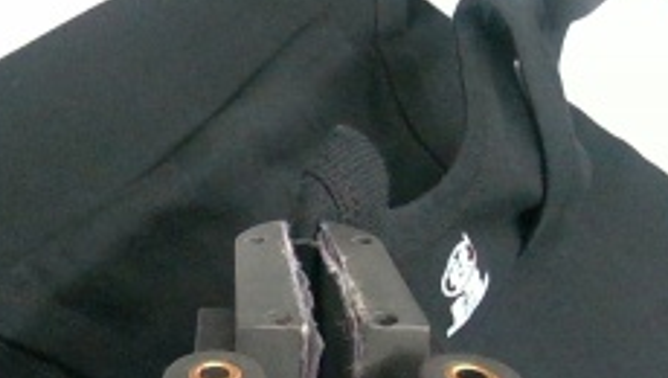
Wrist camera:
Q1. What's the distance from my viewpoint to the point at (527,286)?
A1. 26.3cm

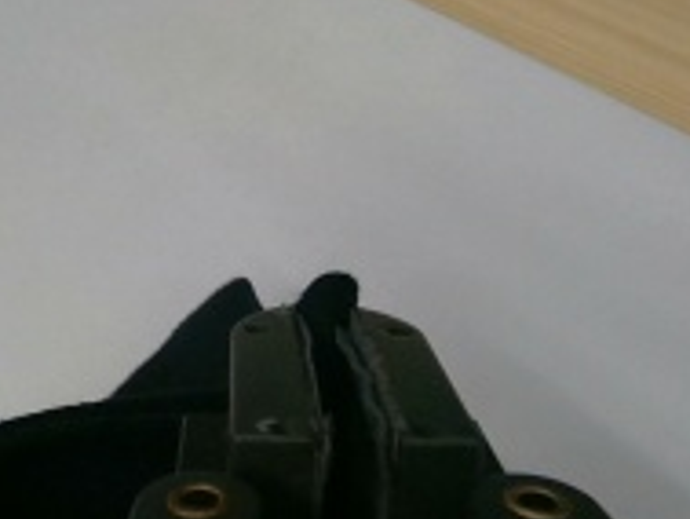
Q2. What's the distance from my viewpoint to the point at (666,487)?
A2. 18.9cm

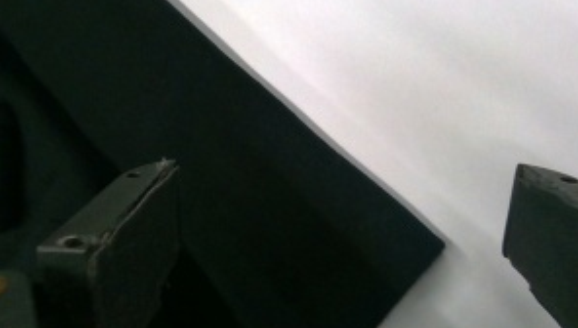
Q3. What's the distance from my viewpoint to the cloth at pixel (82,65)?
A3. 17.7cm

